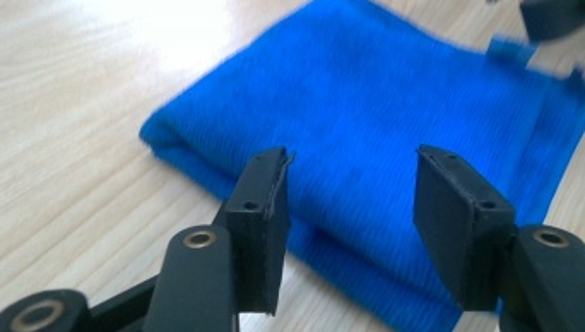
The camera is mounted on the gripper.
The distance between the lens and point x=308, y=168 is 14 cm.
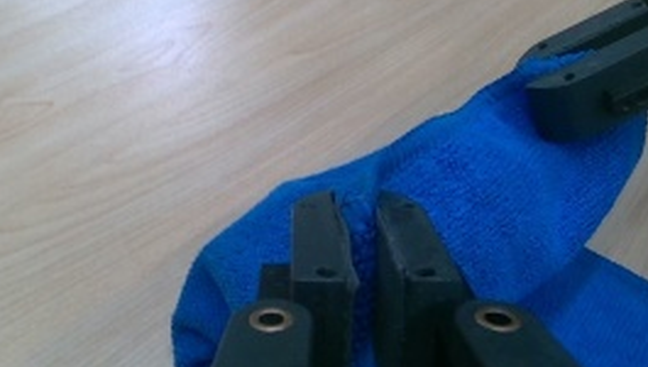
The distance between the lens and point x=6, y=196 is 21 cm.
